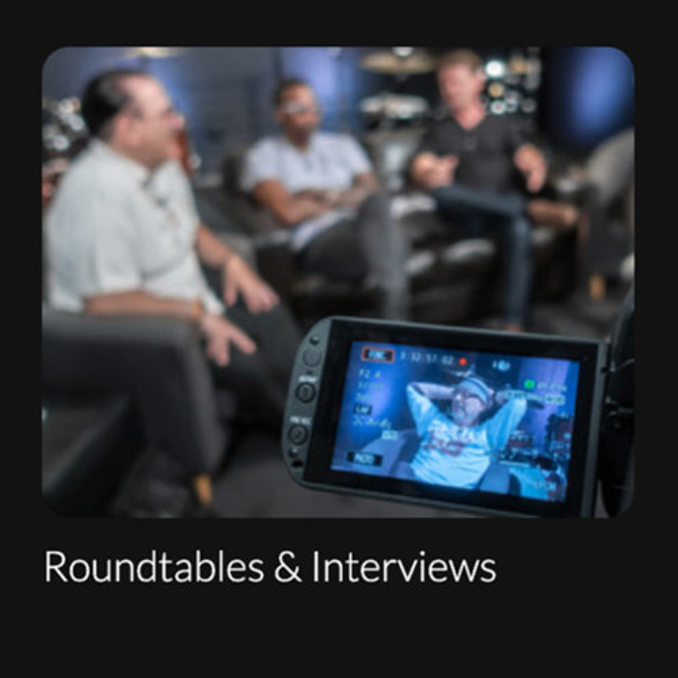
Say how far the seated man @ (160, 244) is from the eyeglasses @ (157, 115).
=> around 0.3 metres
Can you tell how far the seated man @ (160, 244) is from the camera?
=> around 2.4 metres
How far away does pixel (109, 450) sit from the point where this was shot?
=> around 2.4 metres
Guess how far the eyeglasses @ (157, 115) is from the lens.
=> around 2.4 metres
